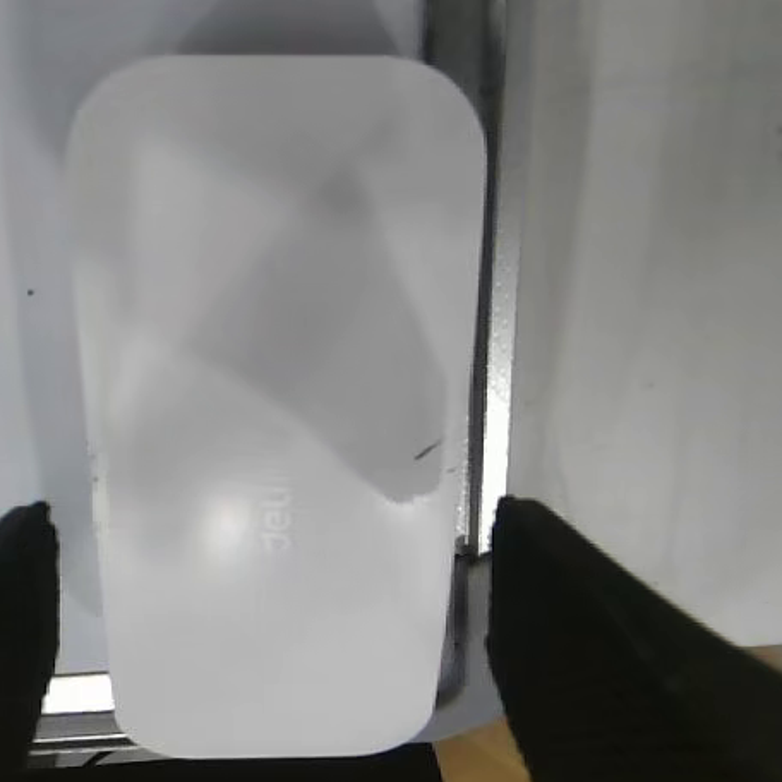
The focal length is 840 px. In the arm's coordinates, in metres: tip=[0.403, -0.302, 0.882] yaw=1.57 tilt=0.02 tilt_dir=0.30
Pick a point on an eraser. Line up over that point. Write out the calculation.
Eraser: at (275, 403)
Where the gripper would land: (266, 454)
Offset right in the image: about 0.002 m
Offset up in the image: about 0.009 m
Image right, in the arm's axes = (cos(yaw), sin(yaw)) = (cos(1.57), sin(1.57)) = (0.001, 1.000)
Image up, in the arm's axes = (-sin(yaw), cos(yaw)) = (-1.000, 0.001)
Move = offset right * image right + offset up * image up = 0.002 * (0.001, 1.000) + 0.009 * (-1.000, 0.001) = (-0.009, 0.002) m
New position = tip + move = (0.403, -0.302) + (-0.009, 0.002) = (0.394, -0.300) m
Distance to move = sqrt((-0.009)^2 + 0.002^2) = 0.009 m
Lined up before moving (within 0.02 m)? 0.009 < 0.02, so yes
